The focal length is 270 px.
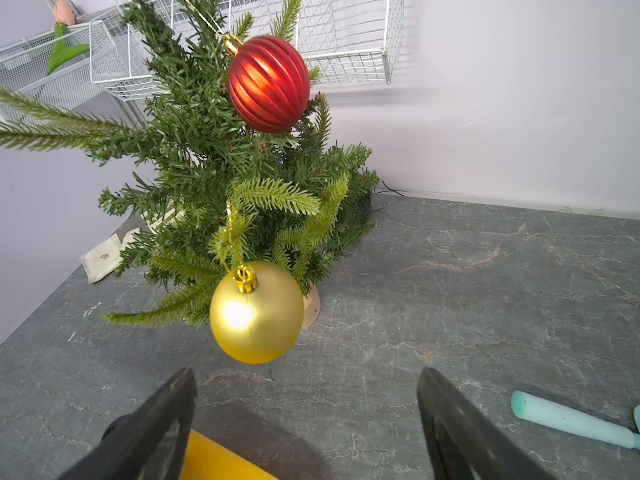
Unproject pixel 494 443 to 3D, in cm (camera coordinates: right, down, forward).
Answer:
(4.0, 4.4, 6.6)

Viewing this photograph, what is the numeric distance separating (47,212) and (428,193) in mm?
876

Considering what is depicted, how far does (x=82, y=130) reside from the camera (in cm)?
18.9

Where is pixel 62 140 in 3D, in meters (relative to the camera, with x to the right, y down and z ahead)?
(-0.189, -0.068, 0.183)

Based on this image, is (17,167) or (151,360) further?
(17,167)

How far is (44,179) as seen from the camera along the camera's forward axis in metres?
0.583

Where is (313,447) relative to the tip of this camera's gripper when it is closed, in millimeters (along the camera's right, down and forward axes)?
(-3, 191, 242)

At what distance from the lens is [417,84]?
454mm

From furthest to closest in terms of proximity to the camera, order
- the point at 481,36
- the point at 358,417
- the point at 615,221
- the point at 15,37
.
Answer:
1. the point at 15,37
2. the point at 615,221
3. the point at 481,36
4. the point at 358,417

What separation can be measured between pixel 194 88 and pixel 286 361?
1.159 ft

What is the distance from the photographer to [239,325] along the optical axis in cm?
14.5

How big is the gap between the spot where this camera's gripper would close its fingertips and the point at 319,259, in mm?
151

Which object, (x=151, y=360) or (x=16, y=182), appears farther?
(x=16, y=182)

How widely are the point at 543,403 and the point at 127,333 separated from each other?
62.7 centimetres

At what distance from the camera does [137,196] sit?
203 millimetres

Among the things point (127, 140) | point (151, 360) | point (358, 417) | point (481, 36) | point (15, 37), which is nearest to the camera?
point (127, 140)

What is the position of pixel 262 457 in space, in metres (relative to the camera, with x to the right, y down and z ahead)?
(-0.073, 0.254, 0.339)

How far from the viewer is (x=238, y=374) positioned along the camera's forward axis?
0.407 meters

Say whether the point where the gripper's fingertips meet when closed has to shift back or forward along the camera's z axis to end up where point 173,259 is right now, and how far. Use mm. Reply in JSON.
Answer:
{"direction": "forward", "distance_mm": 118}

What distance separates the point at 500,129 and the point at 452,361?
0.346 m

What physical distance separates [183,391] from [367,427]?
0.323 m

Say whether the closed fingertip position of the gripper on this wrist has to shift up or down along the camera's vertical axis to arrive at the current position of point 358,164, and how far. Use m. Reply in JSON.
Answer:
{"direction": "up", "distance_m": 0.113}

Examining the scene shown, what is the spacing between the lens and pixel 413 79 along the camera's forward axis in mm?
451

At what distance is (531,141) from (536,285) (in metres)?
0.210

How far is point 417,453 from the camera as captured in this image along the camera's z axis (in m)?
0.322

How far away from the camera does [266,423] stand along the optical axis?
1.186 feet
